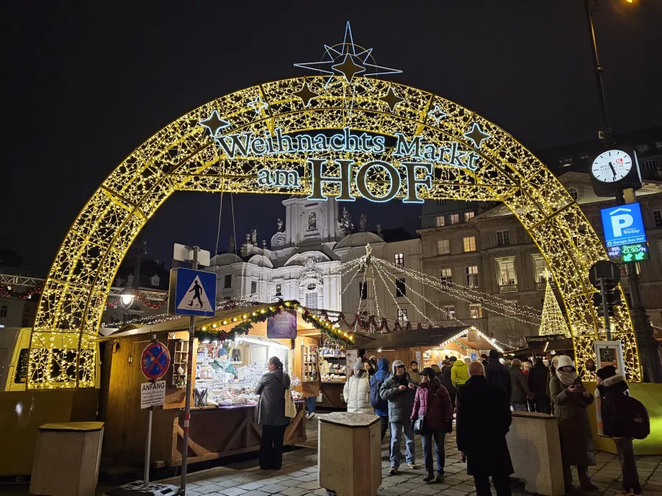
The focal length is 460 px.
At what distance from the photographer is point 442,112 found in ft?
36.5

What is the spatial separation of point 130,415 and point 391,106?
8.71 meters

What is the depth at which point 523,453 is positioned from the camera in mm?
6496

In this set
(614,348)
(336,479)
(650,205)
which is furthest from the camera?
(650,205)

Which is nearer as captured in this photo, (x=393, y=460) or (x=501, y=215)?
(x=393, y=460)

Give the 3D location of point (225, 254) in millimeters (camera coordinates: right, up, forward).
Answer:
(-10854, -630, 47500)

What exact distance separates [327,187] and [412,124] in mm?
2626

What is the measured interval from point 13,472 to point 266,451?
13.0 ft

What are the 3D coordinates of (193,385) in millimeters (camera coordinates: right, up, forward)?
(-2567, -2581, 8641)

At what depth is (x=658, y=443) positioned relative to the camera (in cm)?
842

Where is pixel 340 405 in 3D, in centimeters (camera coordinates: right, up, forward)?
(38, -609, 1788)

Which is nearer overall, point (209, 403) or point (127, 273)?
point (209, 403)

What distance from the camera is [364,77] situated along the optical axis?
11008mm

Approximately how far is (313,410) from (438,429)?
780cm

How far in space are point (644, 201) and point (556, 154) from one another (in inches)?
479

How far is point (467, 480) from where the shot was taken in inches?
274

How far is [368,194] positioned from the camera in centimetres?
1121

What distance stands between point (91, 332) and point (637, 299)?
1130 centimetres

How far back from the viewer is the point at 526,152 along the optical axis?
37.0 feet

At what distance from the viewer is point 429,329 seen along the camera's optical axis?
1934 centimetres

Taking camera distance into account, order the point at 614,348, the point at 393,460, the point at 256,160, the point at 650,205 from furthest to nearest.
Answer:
the point at 650,205
the point at 256,160
the point at 614,348
the point at 393,460

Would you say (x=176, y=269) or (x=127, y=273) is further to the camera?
(x=127, y=273)

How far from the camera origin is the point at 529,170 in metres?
11.3
